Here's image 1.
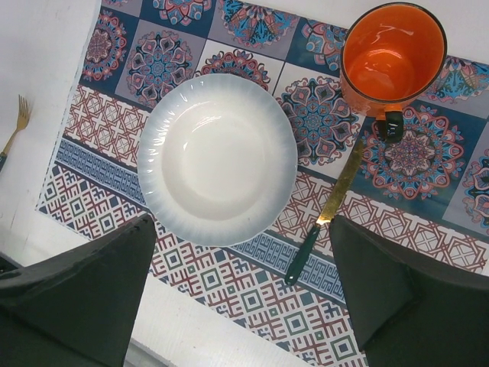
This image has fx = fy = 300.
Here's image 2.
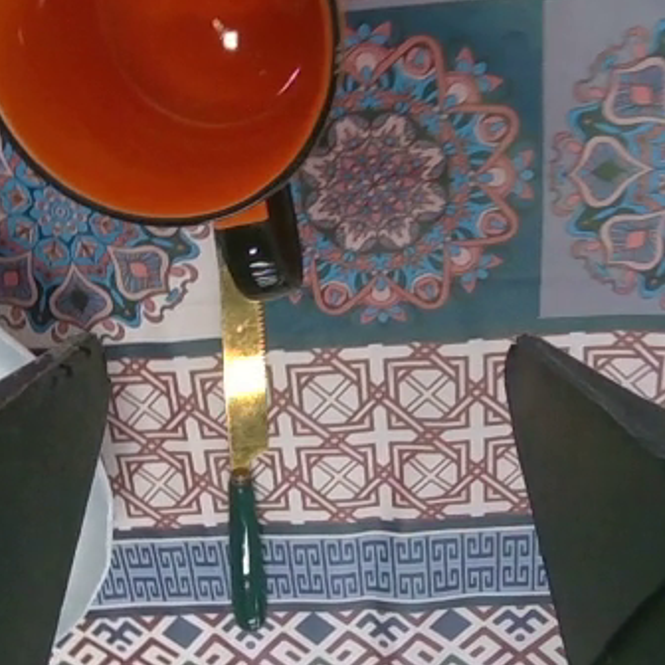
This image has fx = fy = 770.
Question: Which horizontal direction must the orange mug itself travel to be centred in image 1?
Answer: left

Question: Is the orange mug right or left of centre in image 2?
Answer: left

